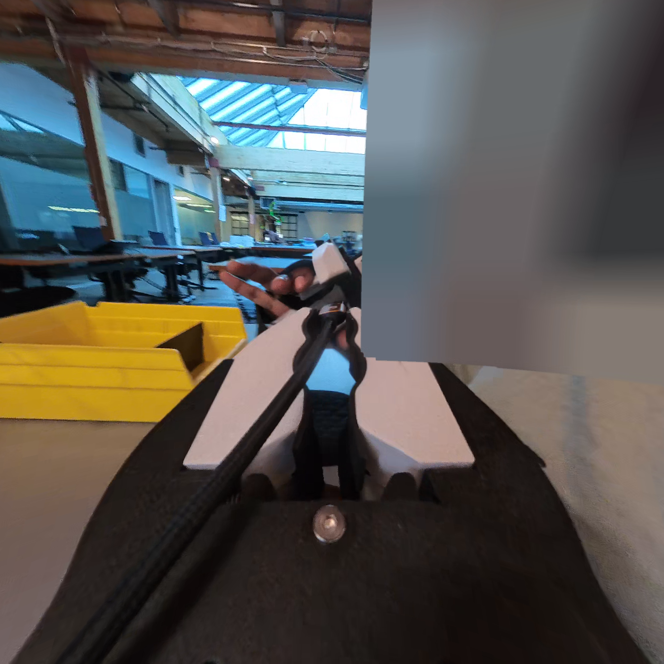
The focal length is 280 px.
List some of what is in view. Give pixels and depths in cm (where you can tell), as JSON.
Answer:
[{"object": "grey table", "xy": [54, 485], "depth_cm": 24.7}, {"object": "yellow bin", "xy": [108, 359], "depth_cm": 29.9}, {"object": "black braided USB cable", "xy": [261, 432]}]

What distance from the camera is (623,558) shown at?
12.5 cm

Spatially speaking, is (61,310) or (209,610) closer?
(209,610)

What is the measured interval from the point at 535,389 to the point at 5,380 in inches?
20.64

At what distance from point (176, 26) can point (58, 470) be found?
489.9 cm

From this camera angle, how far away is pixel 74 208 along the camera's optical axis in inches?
185.20

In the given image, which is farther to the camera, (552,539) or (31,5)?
(31,5)

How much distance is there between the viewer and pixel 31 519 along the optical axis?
0.22 meters

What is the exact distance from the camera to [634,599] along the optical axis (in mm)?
116

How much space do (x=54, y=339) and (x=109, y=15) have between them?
505.7 cm

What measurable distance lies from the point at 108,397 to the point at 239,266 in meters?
0.23

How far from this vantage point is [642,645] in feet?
0.36

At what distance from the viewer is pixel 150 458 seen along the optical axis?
64 millimetres

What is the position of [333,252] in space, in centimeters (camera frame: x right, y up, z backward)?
(0.1, 5.1, -18.1)

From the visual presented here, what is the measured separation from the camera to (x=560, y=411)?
18.3 centimetres

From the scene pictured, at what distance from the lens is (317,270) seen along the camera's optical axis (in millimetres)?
175

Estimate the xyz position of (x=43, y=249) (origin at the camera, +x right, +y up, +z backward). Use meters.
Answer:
(-2.255, 0.642, -2.179)

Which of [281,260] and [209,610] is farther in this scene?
[281,260]
